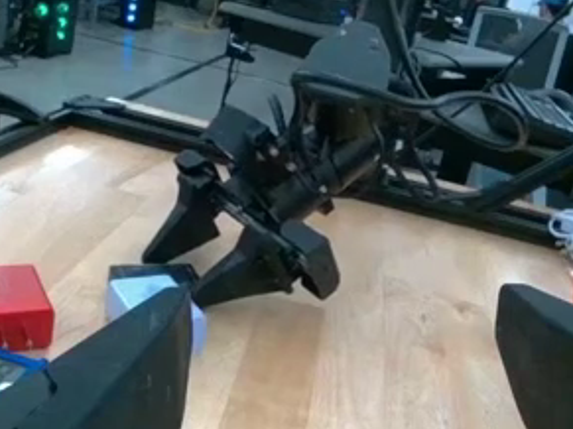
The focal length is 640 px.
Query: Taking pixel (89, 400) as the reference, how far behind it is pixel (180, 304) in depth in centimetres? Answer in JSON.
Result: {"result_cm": 3.0}
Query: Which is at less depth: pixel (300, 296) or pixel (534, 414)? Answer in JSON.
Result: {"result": "pixel (534, 414)"}
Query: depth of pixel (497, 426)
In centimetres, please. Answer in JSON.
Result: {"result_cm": 40.8}
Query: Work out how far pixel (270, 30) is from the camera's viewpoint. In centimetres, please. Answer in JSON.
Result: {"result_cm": 119.4}
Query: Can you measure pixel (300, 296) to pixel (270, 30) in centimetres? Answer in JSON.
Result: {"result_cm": 79.9}
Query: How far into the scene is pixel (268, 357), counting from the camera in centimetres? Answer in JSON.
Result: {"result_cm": 42.3}
